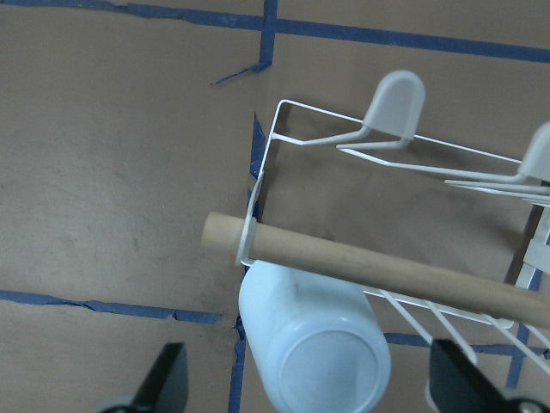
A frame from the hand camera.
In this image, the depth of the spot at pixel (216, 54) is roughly 300 mm.
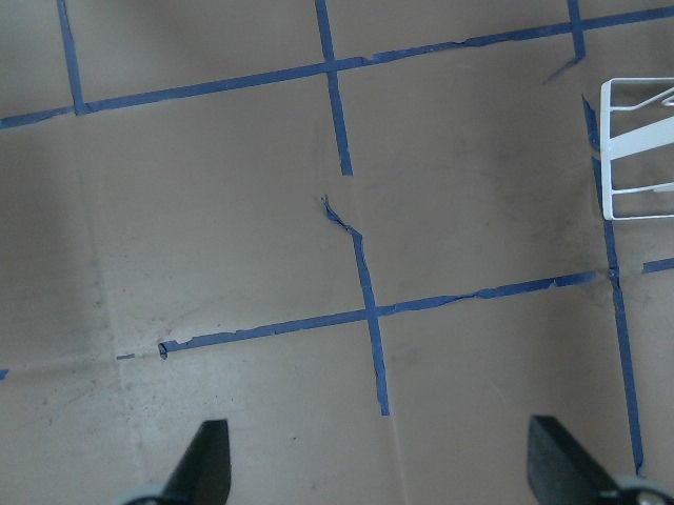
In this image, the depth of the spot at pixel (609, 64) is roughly 462 mm.
